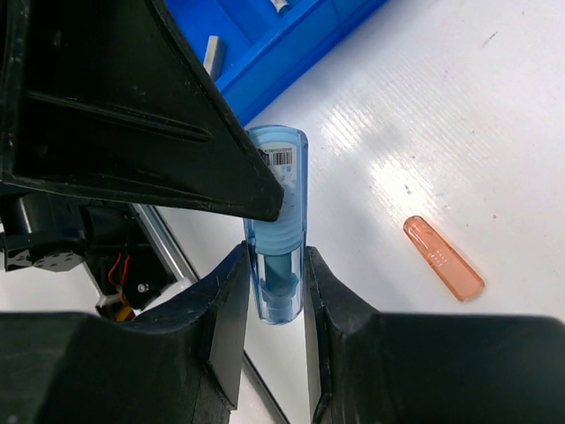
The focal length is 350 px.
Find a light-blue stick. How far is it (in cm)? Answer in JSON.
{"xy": [278, 222], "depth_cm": 12.9}
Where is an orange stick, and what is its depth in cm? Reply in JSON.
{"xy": [443, 258], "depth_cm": 30.3}
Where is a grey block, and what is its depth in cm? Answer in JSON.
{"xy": [213, 53], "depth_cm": 38.3}
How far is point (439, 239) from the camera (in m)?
0.307
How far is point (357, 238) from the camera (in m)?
0.341
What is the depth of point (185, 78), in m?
0.105
